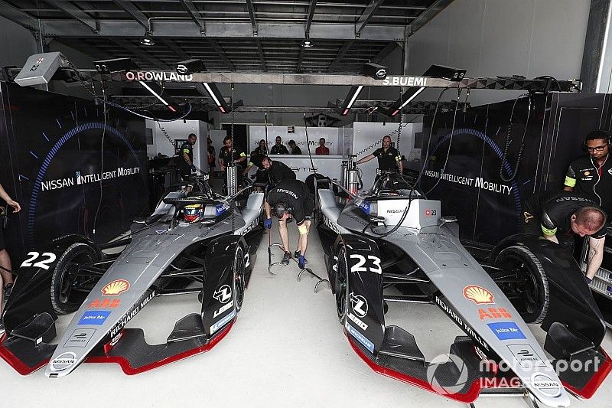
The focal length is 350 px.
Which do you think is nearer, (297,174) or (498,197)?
(498,197)

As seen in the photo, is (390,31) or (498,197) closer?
(498,197)

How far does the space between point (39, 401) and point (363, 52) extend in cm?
1311

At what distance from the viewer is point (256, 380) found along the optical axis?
7.83 ft

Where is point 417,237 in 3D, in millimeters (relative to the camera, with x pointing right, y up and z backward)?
(1072, -324, -3346)

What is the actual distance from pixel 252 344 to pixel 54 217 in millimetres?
3204

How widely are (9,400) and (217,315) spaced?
1322mm

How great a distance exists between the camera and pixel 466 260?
2904 millimetres

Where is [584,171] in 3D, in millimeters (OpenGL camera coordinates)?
(2903, 334, -3615)

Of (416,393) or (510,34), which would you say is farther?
(510,34)

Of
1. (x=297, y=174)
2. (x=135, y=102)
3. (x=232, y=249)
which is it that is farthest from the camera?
(x=297, y=174)

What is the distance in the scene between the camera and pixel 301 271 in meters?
4.25

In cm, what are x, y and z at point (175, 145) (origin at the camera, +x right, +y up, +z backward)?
(-374, 169, -997)

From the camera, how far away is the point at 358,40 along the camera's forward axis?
9.54 meters

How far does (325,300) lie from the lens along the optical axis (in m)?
3.64

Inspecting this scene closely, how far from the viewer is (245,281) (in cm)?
387

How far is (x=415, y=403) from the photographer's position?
220 centimetres

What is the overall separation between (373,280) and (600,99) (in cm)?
330

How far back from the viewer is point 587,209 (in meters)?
2.71

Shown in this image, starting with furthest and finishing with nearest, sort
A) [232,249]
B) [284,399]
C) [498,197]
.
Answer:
1. [498,197]
2. [232,249]
3. [284,399]

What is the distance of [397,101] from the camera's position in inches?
236

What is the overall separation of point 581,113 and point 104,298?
16.1 ft

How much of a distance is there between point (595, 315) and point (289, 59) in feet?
43.4
